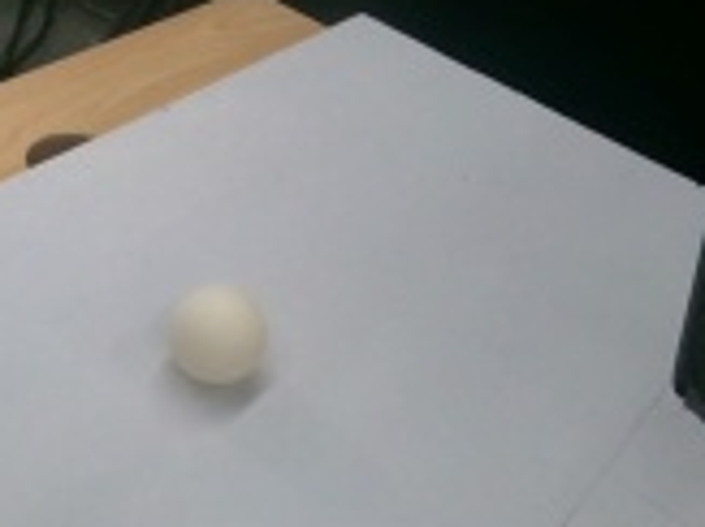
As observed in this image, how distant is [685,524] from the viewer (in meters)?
0.378

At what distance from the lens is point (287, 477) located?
35.1 centimetres

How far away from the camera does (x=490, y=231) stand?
0.505m

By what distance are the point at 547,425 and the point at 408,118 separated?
236mm

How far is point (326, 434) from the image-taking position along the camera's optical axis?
1.219ft

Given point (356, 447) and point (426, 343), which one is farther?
point (426, 343)

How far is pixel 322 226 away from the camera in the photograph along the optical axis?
0.475 metres

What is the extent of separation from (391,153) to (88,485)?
281 millimetres

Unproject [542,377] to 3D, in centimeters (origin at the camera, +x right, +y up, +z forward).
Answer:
(8.3, -5.1, 42.6)

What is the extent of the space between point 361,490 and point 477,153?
26.2 cm

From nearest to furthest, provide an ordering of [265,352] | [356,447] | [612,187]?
[356,447] < [265,352] < [612,187]

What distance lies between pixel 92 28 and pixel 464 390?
1.733m

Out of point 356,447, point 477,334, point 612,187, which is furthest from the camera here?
point 612,187

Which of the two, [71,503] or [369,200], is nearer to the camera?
[71,503]

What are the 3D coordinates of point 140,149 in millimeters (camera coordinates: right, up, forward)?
(-112, 60, 491)

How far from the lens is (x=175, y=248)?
43.7cm

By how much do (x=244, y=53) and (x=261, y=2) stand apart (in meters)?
0.081

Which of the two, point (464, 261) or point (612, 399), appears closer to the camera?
point (612, 399)

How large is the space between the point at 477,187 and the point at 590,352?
126 millimetres

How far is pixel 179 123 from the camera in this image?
51.8 cm

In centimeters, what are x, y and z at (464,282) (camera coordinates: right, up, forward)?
(5.3, -1.0, 46.6)

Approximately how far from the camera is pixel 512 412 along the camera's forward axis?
404 mm

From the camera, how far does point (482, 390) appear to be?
410 mm
